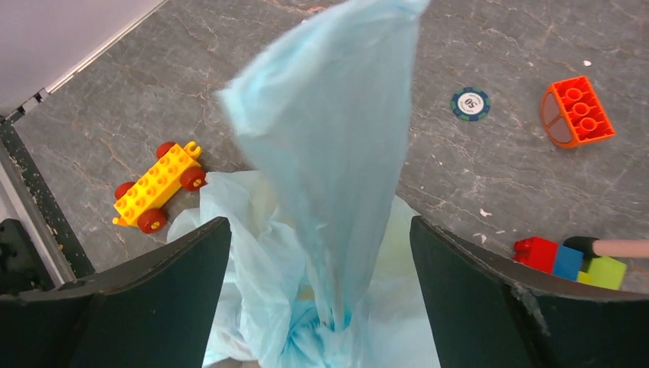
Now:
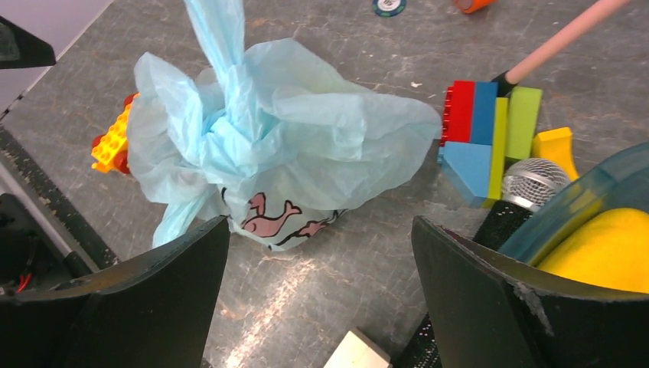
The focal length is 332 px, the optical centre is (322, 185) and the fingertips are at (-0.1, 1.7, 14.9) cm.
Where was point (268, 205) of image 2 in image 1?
out of view
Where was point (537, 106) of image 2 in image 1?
[620, 280]
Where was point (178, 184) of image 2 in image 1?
[229, 344]
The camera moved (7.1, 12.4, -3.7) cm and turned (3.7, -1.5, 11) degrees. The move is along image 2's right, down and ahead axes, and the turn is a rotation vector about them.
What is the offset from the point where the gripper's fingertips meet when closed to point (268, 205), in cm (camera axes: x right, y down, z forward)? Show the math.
Match in image 1: out of view, so can't triangulate
Depth by eye ≈ 23.9 cm
Right of the camera = (x - centre x) × depth / focal length = (268 - 322) × 23.9 / 332 = -3.9 cm
Down from the camera = (y - centre y) × depth / focal length = (205 - 185) × 23.9 / 332 = 1.4 cm
Offset = (right, down, depth) - fingertips = (-3.9, 1.4, 23.9) - (-0.1, 1.7, 14.9) = (-3.8, -0.3, 9.0) cm
Between the fingers? no
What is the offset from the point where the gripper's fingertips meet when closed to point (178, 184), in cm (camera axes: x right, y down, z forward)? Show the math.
Match in image 1: (229, 344)
Lens distortion: small
With the camera's turn undone = (229, 344) rotated by (-3.7, 1.5, -11) degrees = (270, 385)
Disparity in y = 385 - 184 = 201 px
Pixels from centre = 385 - 185 = 200 px
Depth = (focal length × move down - pixels from centre × move ahead) / disparity = (332 × 12.4 - 200 × (-3.7)) / 201 = (4116.8 - (-740)) / 201 = 4856.8 / 201 = 24.2 cm
Right of the camera = (x - centre x) × depth / focal length = (178 - 322) × 24.2 / 332 = -10.5 cm
Down from the camera = (y - centre y) × depth / focal length = (184 - 185) × 24.2 / 332 = -0.1 cm
Offset = (right, down, depth) - fingertips = (-10.5, -0.1, 24.2) - (-0.1, 1.7, 14.9) = (-10.4, -1.8, 9.3) cm
Between the fingers? no
